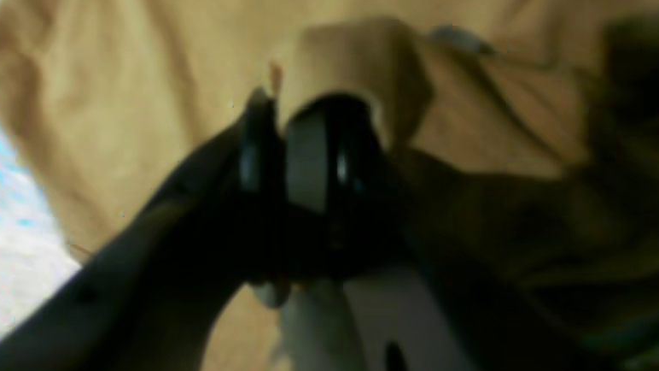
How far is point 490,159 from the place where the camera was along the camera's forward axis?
12.6 cm

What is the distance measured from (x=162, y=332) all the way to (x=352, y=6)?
0.393 ft

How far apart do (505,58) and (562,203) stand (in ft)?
0.132

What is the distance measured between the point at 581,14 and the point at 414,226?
3.17 inches

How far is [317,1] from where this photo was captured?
0.515 ft

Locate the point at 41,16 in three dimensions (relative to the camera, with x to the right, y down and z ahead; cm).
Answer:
(-15.3, -9.0, 22.9)

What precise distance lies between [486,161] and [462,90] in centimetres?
2.0

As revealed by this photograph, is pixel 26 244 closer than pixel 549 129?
No

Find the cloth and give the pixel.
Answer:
[358,65]

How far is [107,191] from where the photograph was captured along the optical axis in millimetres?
230

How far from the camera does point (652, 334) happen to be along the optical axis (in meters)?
0.130

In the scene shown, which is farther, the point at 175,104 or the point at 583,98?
the point at 175,104

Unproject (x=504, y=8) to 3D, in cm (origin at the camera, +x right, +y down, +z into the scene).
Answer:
(4.7, -4.8, 12.4)

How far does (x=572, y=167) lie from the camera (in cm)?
12.1

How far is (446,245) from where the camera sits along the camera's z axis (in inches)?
2.97

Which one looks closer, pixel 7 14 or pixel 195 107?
pixel 195 107

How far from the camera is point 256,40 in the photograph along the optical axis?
172 mm

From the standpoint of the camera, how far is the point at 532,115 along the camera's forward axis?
0.403 ft
